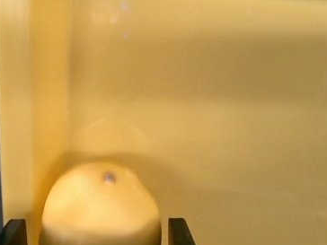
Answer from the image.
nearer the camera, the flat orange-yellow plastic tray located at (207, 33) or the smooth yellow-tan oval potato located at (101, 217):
the smooth yellow-tan oval potato
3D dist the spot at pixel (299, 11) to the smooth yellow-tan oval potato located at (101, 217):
0.123 metres
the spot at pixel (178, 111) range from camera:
0.171 metres
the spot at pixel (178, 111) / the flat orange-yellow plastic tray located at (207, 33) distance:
0.039 metres
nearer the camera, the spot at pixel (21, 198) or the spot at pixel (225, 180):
the spot at pixel (21, 198)
